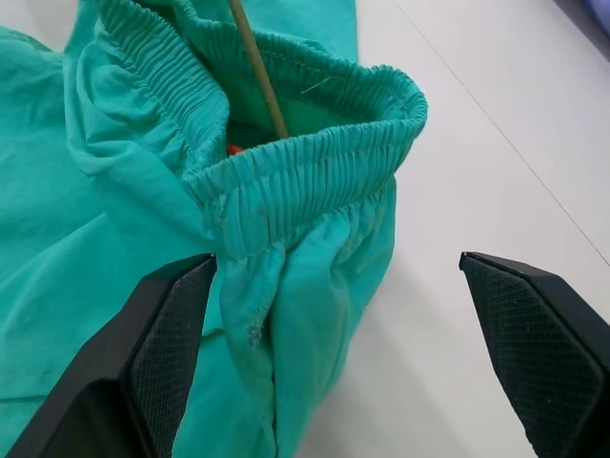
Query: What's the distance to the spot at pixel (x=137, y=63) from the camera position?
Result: 14.5 cm
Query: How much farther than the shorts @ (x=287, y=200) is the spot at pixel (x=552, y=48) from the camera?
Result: 29.5 cm
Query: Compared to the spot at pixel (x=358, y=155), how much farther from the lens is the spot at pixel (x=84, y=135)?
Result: 4.9 cm
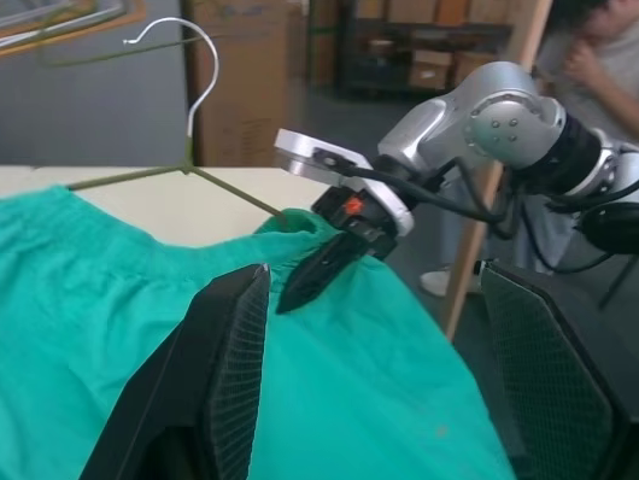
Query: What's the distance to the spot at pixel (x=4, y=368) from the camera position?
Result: 26.7 cm
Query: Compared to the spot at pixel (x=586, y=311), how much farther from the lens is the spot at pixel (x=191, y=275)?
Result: 27.4 cm
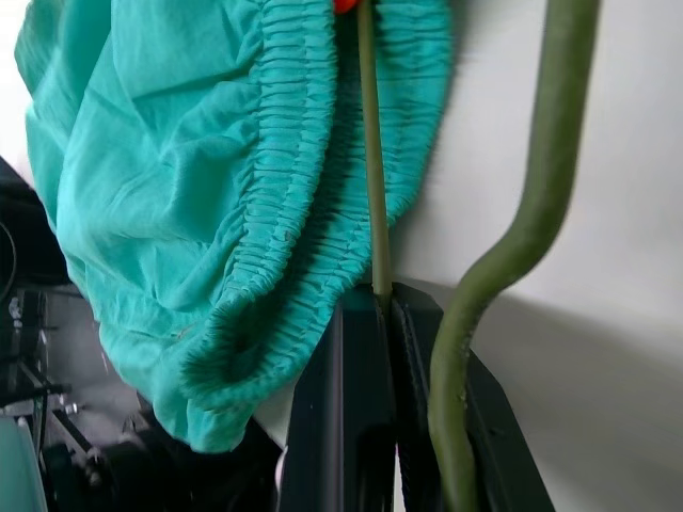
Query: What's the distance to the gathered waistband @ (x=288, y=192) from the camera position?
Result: 9.3 cm
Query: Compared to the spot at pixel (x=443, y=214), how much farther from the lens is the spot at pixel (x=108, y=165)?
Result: 5.7 cm
